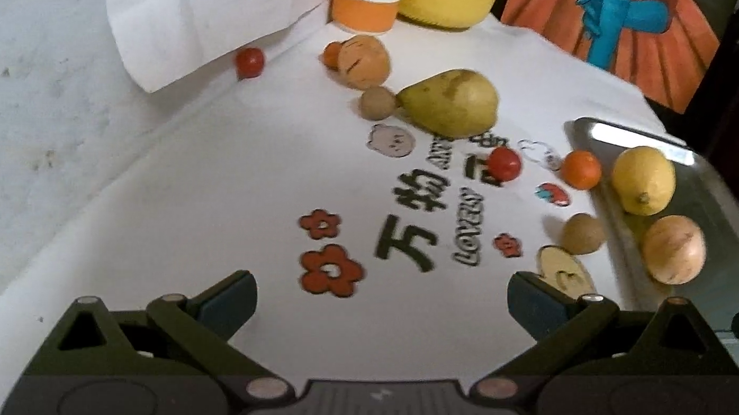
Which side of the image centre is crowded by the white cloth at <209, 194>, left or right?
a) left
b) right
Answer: a
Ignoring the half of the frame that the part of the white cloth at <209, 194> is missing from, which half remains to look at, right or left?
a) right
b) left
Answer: b
